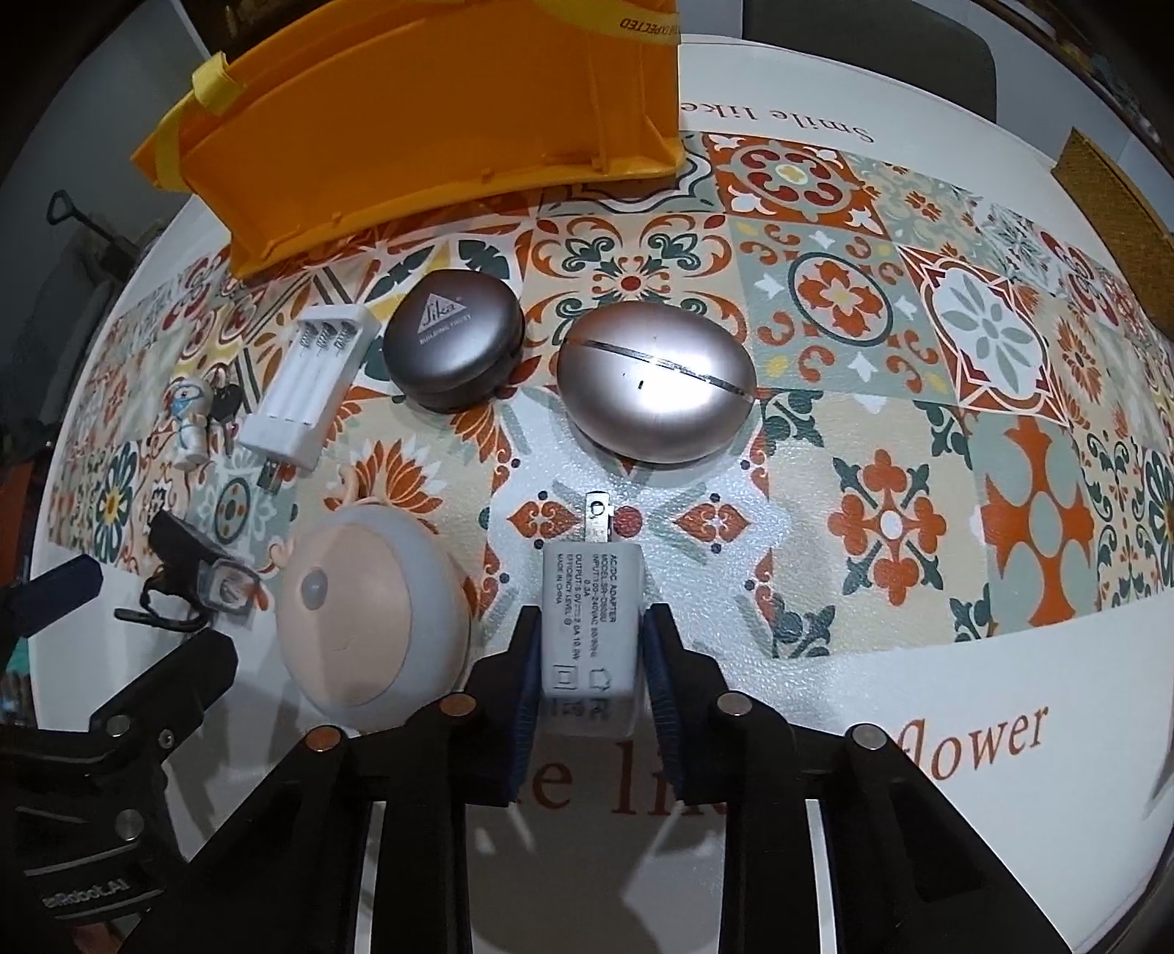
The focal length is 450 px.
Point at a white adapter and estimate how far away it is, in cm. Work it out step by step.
Location: (587, 646)
Opposite edges: (541, 614), (639, 615)
Size in the image = sqrt((639 - 541)**2 + (615 - 614)**2) = 98 px
Actual size ~ 2.2 cm
Distance = focal length * actual size / size in the image = 450 * 2.2 / 98 = 10.1 cm
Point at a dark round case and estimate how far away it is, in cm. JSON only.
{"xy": [453, 346], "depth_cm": 13.9}
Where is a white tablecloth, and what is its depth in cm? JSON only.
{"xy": [917, 660], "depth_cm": 11.7}
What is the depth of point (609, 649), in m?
0.099
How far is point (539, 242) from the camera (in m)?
0.184
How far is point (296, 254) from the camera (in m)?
0.217
